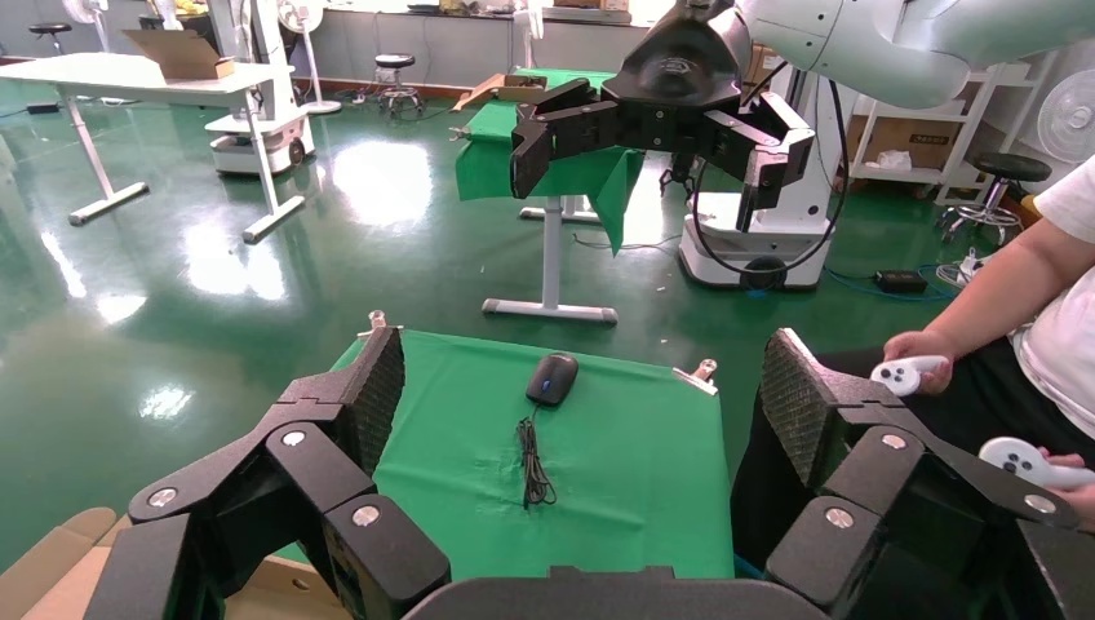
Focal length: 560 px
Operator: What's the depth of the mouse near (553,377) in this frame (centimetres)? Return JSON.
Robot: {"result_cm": 86.3}
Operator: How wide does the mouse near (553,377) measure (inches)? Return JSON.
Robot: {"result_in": 2.6}
